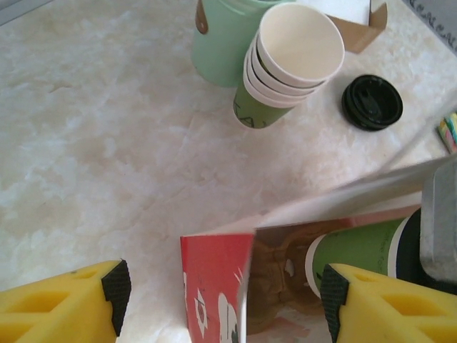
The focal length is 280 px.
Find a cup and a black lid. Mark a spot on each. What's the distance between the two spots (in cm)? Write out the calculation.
Cup: at (300, 46), depth: about 28.6 cm
Black lid: at (372, 103), depth: about 44.0 cm
Offset in the image plane: about 15.7 cm
Depth offset = 44.0 - 28.6 = 15.4 cm
Total distance = sqrt(offset in the image plane^2 + depth offset^2) = sqrt(15.7^2 + 15.4^2) = 22.0 cm
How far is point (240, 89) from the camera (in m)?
0.338
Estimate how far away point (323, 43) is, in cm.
27.7
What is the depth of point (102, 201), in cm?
34.4
